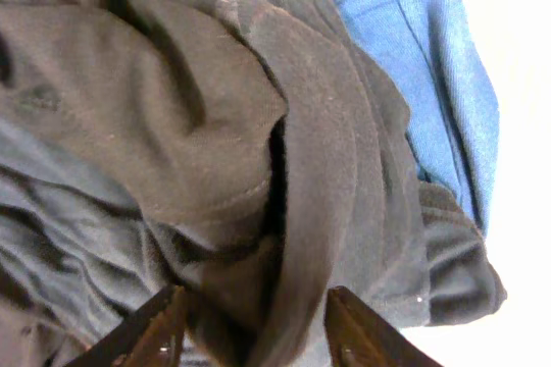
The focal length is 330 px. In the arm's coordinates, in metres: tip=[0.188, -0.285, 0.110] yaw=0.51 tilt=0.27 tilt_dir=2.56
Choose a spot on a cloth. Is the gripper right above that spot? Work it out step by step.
Cloth: pixel (121, 149)
Spot straight below the gripper: (257, 286)
Offset right in the picture ≈ -0.044 m
Offset up in the picture ≈ 0.042 m
Picture right, in the arm's axes = (cos(yaw), sin(yaw)) = (cos(0.51), sin(0.51)) = (0.873, 0.488)
Picture up, in the arm's axes = (-sin(yaw), cos(yaw)) = (-0.488, 0.873)
Move = offset right · picture right + offset up · picture up = -0.044 · (0.873, 0.488) + 0.042 · (-0.488, 0.873) = (-0.059, 0.015) m
Target = tip + move = (0.188, -0.285) + (-0.059, 0.015) = (0.129, -0.270) m
Distance to move = √((-0.059)² + 0.015²) = 0.061 m
Lined up (within 0.02 m)? 0.061 ≥ 0.02, so no
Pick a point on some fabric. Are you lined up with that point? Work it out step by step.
Fabric: pixel (412, 34)
Spot straight below the gripper: (257, 286)
Offset right in the picture ≈ 0.067 m
Offset up in the picture ≈ 0.093 m
Picture right, in the arm's axes = (cos(yaw), sin(yaw)) = (cos(0.51), sin(0.51)) = (0.873, 0.488)
Picture up, in the arm's axes = (-sin(yaw), cos(yaw)) = (-0.488, 0.873)
Move = offset right · picture right + offset up · picture up = 0.067 · (0.873, 0.488) + 0.093 · (-0.488, 0.873) = (0.013, 0.114) m
Target = tip + move = (0.188, -0.285) + (0.013, 0.114) = (0.201, -0.171) m
Distance to move = √(0.013² + 0.114²) = 0.115 m
Lined up (within 0.02 m)? 0.115 ≥ 0.02, so no
